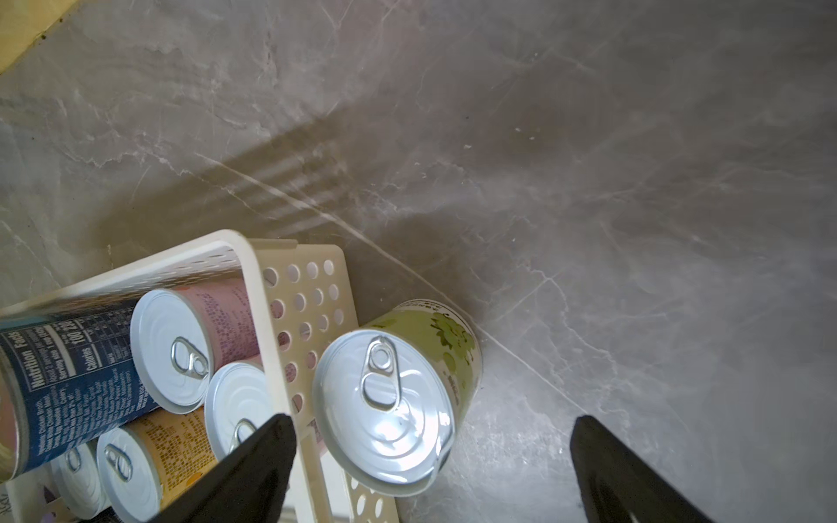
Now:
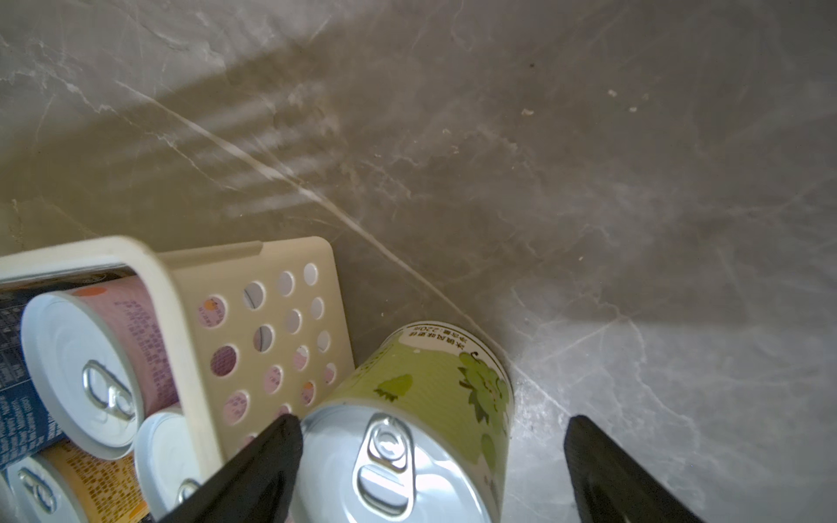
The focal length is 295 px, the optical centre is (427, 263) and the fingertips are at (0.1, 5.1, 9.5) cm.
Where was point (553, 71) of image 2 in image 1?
[480, 119]
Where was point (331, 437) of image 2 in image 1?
[345, 362]
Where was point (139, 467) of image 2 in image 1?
[207, 413]
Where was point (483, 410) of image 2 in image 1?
[447, 341]
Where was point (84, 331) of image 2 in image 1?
[177, 314]
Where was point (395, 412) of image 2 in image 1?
[384, 333]
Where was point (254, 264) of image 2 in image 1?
[292, 254]
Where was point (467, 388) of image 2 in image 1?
[437, 328]
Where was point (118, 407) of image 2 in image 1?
[194, 370]
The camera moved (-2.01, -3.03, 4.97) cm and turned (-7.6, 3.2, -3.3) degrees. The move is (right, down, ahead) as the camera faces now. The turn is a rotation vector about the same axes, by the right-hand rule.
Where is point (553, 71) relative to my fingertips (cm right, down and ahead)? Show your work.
In image 1: (480, 119)
Lens distortion: small
With the camera's turn undone = (480, 119) rotated by (7.6, -3.2, 3.3) degrees = (476, 72)
Parallax in x = 476 − 553 = -77 px
Pixels from centre = 476 − 427 = 49 px
Depth = (focal length × move right − pixels from centre × move ahead) / parallax = (295 × (-2.01) − 49 × 4.97) / (-77) = (-592.95 − 243.53) / (-77) = -836.48 / (-77) = 10.9 cm
Right of the camera ≈ 4.7 cm
Down from the camera ≈ -6.7 cm
From the fingertips = (right, down, depth) − fingertips = (4.7, -6.7, 10.9) − (0.1, 5.1, 9.5) = (4.6, -11.8, 1.4) cm
Between the fingers? no
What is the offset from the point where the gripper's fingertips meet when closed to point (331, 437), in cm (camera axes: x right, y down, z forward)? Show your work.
In image 1: (345, 362)
Lens distortion: small
With the camera's turn undone = (345, 362) rotated by (7.6, -3.2, 3.3) degrees = (326, 316)
Parallax in y = 316 − 437 = -121 px
Pixels from centre = 316 − 263 = 53 px
Depth = (focal length × move down − pixels from centre × move ahead) / parallax = (295 × (-3.03) − 53 × 4.97) / (-121) = (-893.85 − 263.41) / (-121) = -1157.26 / (-121) = 9.6 cm
Right of the camera ≈ -3.1 cm
Down from the camera ≈ 5.3 cm
From the fingertips = (right, down, depth) − fingertips = (-3.1, 5.3, 9.6) − (0.1, 5.1, 9.5) = (-3.2, 0.2, 0.1) cm
Between the fingers? maybe
